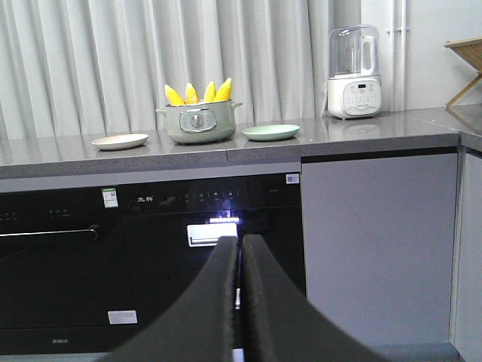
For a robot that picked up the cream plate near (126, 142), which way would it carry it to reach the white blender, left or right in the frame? right
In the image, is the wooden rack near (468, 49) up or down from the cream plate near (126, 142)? up
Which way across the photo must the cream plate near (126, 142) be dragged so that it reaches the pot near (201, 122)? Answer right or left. right
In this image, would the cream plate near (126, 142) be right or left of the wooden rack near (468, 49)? left
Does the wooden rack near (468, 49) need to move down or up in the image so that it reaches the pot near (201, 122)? down
